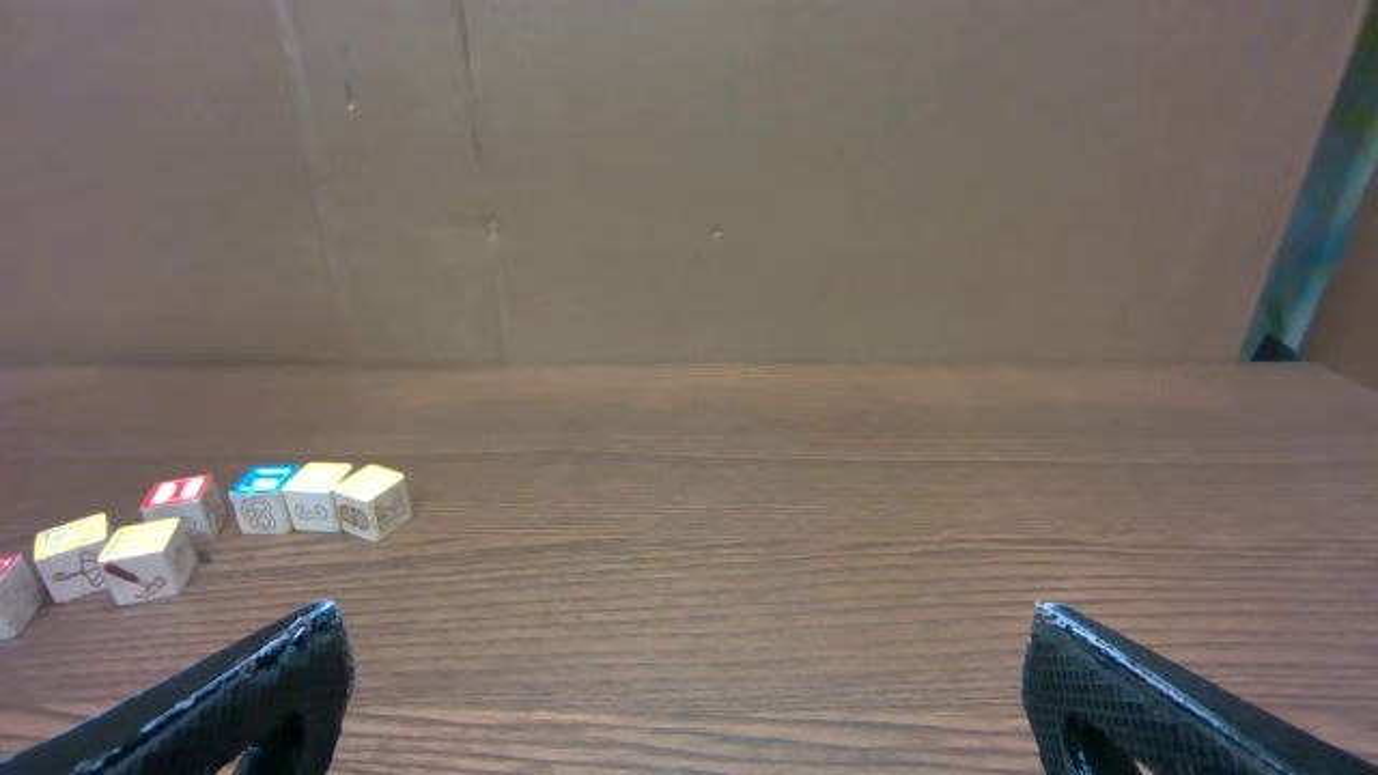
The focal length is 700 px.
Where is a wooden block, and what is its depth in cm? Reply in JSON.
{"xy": [69, 545], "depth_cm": 35.8}
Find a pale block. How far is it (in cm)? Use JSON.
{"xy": [151, 556], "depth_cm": 35.6}
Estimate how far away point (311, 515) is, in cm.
41.0
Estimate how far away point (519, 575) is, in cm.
37.9
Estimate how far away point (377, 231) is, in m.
0.588
